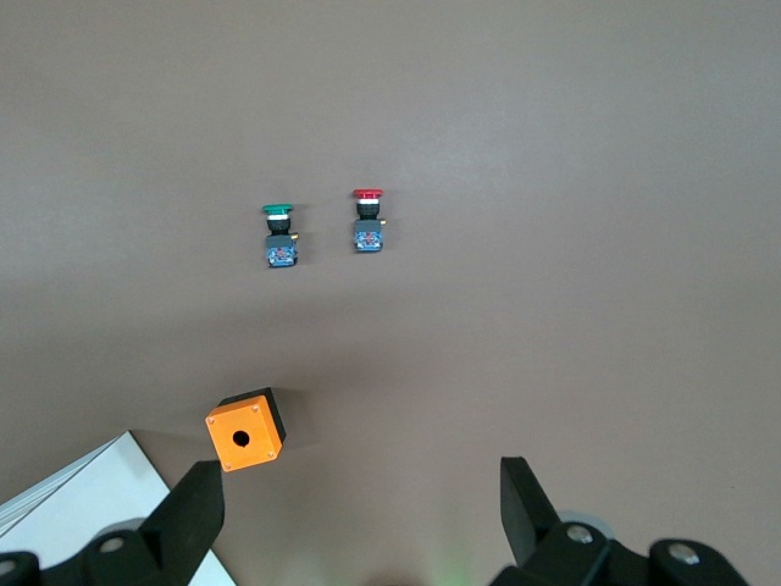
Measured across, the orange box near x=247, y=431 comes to 85mm.
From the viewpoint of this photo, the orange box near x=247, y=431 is 595mm away.
